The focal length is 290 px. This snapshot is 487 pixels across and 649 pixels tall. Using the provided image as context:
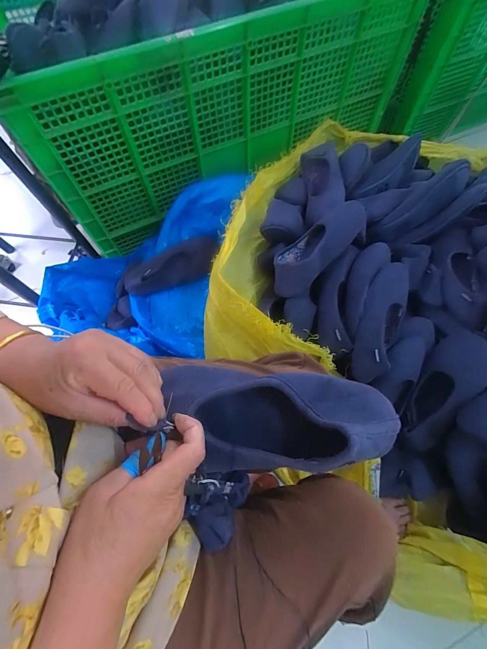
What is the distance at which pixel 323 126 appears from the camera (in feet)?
2.666

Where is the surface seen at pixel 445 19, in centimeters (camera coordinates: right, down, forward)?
(59.7, -90.0, 85.1)

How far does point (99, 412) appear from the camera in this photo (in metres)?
0.242

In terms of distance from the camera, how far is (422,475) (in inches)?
24.48

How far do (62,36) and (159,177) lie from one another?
33.4 cm

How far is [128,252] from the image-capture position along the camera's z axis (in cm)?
93.5

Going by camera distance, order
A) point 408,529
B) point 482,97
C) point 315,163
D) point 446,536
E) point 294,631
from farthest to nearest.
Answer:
point 482,97 → point 315,163 → point 408,529 → point 446,536 → point 294,631

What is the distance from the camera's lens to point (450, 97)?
1060 mm

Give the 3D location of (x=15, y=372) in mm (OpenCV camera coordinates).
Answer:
(-188, 40, 238)

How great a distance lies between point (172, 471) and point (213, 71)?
792 millimetres

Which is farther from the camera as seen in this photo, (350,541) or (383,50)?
(383,50)

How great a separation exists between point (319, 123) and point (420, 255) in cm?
50.7

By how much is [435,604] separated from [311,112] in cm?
117.6

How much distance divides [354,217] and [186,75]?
0.467 m

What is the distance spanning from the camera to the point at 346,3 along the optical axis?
62.1 centimetres

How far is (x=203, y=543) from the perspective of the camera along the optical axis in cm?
27.6

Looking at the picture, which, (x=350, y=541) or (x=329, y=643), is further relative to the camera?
(x=329, y=643)

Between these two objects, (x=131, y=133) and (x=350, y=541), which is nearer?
(x=350, y=541)

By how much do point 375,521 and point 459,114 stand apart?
1537 mm

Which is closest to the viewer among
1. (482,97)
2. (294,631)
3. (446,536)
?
(294,631)

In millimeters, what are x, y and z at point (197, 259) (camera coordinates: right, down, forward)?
(-125, -178, 786)

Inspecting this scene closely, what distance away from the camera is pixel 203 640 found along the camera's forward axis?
22.9 centimetres

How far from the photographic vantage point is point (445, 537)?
1.847 feet
